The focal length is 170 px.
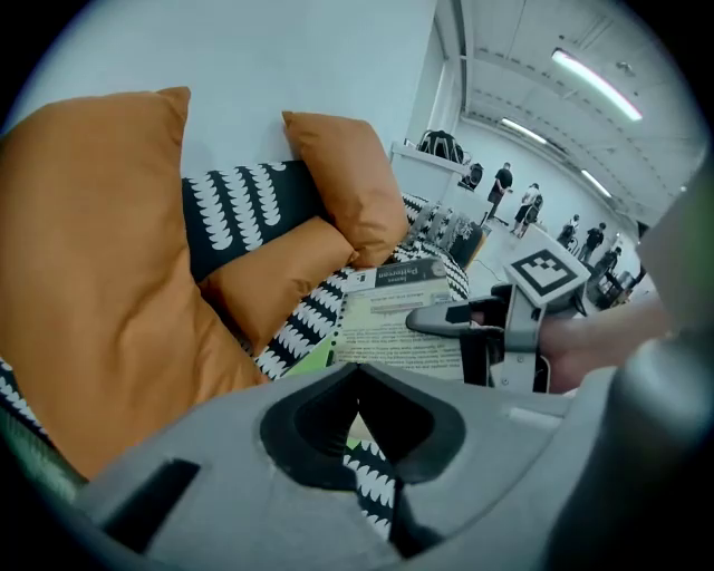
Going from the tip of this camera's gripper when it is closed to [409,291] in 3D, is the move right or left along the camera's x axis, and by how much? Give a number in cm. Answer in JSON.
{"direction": "right", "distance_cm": 6.5}

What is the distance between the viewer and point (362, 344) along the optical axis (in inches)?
7.99

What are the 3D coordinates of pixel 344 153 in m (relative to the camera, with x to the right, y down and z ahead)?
(-0.036, -0.351, 0.396)

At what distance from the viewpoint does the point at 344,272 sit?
0.499m

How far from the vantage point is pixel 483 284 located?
1.459 metres

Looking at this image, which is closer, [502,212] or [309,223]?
[309,223]

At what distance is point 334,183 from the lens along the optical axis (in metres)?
0.412

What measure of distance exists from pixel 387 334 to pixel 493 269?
2264 millimetres

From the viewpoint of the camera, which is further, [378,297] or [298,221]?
[298,221]

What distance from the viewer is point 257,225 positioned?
0.349 metres

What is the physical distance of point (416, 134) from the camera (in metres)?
1.747

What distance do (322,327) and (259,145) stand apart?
0.479 meters

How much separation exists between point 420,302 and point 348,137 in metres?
0.512

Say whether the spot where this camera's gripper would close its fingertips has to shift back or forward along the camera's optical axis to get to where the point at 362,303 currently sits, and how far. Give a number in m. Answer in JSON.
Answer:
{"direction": "forward", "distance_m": 0.136}

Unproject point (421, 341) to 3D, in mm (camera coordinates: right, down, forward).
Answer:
(71, 68, 175)

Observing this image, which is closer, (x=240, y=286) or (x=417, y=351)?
(x=417, y=351)

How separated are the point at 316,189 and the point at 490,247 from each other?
9.537ft

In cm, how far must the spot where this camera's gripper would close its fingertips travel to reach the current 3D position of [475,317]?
11.7

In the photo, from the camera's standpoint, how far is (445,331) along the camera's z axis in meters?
0.156

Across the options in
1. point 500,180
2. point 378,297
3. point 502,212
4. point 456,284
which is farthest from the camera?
point 502,212

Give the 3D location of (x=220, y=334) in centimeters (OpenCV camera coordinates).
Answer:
(-19.6, 7.6, 19.7)

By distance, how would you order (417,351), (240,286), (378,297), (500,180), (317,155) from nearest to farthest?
(417,351) → (378,297) → (240,286) → (317,155) → (500,180)

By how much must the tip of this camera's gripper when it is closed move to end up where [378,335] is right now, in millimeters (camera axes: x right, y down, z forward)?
(19, 14, 93)

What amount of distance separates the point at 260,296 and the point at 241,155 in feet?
1.130

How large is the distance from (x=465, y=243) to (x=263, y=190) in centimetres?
76.0

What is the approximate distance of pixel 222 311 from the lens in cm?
26.7

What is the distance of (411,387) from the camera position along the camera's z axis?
0.067 m
